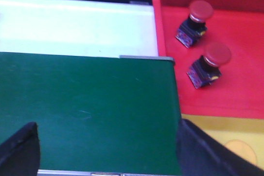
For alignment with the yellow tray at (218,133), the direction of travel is right.
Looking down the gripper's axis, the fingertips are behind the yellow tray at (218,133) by 21 cm.
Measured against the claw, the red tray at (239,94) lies right.
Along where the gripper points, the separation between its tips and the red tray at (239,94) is 26 cm.
